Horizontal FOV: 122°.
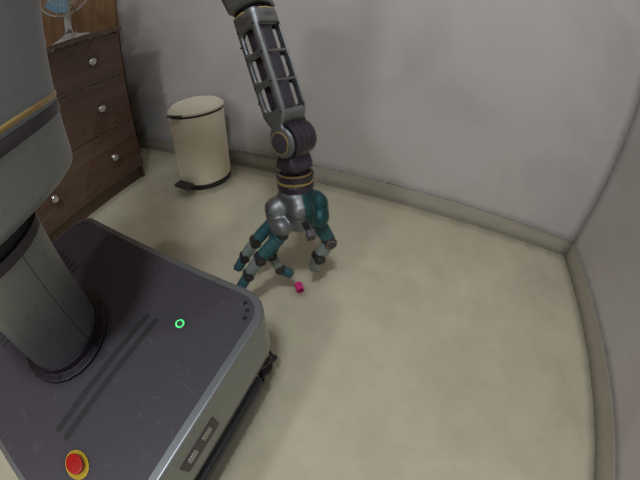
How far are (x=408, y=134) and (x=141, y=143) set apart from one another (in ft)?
5.259

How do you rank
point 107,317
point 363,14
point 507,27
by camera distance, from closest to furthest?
point 107,317, point 507,27, point 363,14

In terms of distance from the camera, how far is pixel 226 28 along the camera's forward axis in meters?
1.003

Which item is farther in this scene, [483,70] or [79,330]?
[483,70]

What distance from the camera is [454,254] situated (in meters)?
1.007

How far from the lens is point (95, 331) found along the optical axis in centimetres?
39.6

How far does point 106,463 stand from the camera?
25.3 cm

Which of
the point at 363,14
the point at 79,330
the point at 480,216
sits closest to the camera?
the point at 79,330

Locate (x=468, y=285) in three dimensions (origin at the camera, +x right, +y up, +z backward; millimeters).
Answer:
(488, -150, -897)

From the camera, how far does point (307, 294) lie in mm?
858

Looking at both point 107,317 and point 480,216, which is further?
point 480,216

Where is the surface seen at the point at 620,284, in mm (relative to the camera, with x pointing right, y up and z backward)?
(948, -140, -598)

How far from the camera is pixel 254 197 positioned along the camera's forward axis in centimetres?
122.3

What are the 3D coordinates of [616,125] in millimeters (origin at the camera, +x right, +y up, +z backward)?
(1060, 409, -637)

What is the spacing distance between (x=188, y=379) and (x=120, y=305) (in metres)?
0.211

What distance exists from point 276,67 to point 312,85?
1.952 feet

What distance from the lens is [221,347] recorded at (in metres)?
0.421

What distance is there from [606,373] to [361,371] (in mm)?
760

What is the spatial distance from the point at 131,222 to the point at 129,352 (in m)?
0.871

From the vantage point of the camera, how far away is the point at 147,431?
305 mm

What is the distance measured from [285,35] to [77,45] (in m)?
0.852

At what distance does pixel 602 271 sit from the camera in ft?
2.349

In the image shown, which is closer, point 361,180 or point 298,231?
point 298,231
